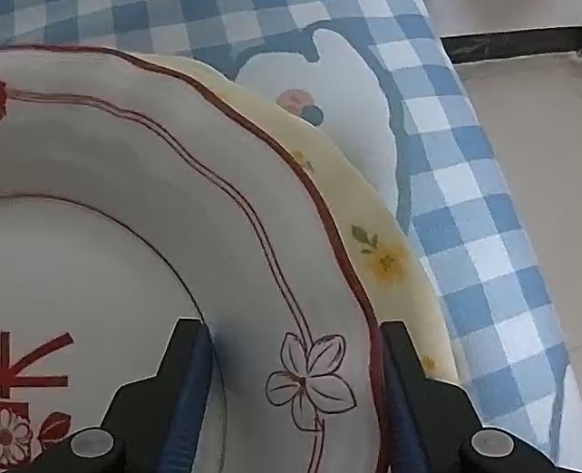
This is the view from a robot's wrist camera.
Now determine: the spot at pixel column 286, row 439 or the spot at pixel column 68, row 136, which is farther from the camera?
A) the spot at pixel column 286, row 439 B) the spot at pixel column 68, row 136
B)
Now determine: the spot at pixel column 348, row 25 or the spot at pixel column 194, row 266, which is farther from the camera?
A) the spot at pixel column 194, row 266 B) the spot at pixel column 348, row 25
B)
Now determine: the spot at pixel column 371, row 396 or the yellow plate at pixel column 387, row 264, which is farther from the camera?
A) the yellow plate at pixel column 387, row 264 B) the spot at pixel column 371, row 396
A)
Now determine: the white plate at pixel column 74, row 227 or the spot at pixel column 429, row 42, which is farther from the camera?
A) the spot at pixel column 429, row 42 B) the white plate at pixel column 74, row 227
A)
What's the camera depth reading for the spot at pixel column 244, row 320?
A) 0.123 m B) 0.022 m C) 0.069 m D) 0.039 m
A)
